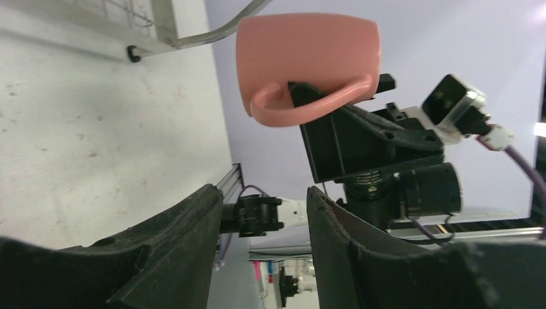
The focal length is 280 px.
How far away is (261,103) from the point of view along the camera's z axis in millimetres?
193

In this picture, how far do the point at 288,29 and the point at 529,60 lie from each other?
92.1 cm

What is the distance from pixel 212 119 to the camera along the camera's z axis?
2.271 ft

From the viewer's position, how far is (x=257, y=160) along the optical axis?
0.861m

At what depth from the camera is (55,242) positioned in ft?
0.802

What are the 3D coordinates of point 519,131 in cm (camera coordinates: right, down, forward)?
(73.1, -7.9, 81.1)

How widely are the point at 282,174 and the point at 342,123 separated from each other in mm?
659

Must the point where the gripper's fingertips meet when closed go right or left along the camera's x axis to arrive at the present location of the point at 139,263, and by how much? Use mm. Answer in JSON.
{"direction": "left", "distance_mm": 24}

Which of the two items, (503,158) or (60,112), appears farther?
(503,158)

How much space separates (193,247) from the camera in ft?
0.326

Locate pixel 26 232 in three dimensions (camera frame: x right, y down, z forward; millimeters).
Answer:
(-197, 60, 222)

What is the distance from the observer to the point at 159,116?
1.460 feet

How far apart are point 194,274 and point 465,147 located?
0.965 metres

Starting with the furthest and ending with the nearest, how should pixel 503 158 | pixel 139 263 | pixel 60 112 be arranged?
pixel 503 158
pixel 60 112
pixel 139 263

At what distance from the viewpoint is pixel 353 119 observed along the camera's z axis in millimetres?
206

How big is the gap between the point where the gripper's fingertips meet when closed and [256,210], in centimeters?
40.4

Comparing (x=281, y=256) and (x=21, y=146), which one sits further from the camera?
(x=281, y=256)

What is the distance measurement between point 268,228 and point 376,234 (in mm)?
472

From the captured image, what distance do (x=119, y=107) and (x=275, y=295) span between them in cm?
119.5

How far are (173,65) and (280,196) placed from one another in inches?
20.34

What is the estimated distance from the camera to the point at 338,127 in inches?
8.27

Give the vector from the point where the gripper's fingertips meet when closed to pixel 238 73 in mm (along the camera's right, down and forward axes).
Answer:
(-18, -75, 43)

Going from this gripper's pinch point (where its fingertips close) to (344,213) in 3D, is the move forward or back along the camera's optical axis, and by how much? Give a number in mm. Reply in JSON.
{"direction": "back", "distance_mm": 48}

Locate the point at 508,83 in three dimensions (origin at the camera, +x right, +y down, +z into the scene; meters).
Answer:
(0.672, -0.211, 0.779)

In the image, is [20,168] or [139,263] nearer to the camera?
[139,263]

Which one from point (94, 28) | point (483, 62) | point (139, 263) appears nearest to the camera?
point (139, 263)

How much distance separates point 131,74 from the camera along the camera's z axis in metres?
0.383
